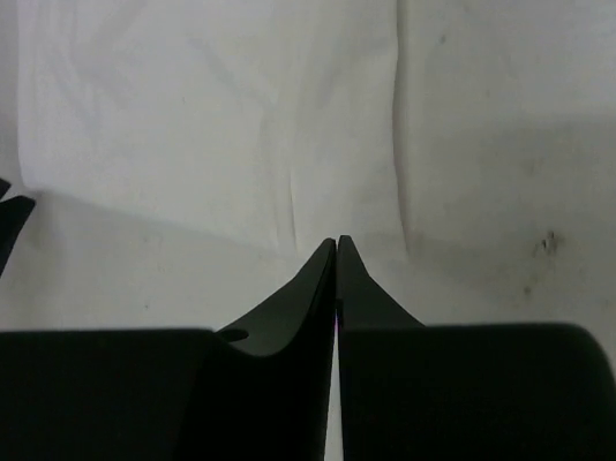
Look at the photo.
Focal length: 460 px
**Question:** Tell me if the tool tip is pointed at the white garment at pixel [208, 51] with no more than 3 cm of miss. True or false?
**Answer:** False.

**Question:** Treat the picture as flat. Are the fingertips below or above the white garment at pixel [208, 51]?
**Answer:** Below.

